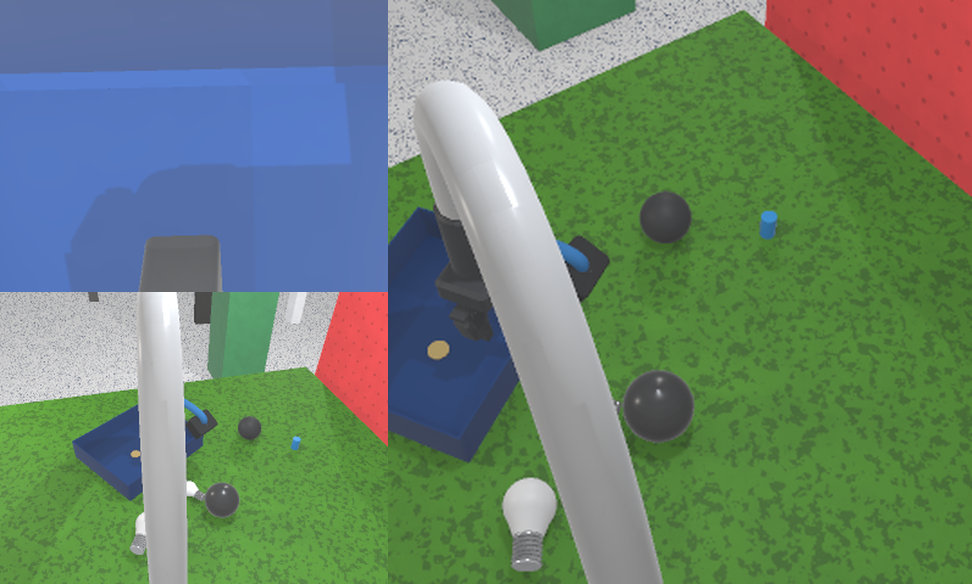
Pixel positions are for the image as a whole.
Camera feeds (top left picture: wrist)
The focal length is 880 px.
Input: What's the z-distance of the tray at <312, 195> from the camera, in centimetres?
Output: 16.1
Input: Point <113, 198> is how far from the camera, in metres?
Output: 0.163
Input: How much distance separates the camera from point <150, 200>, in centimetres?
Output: 16.3
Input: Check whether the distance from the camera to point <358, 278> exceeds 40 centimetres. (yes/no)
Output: no
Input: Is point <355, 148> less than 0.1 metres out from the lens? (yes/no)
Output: no
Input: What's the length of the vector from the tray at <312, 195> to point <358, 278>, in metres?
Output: 0.023
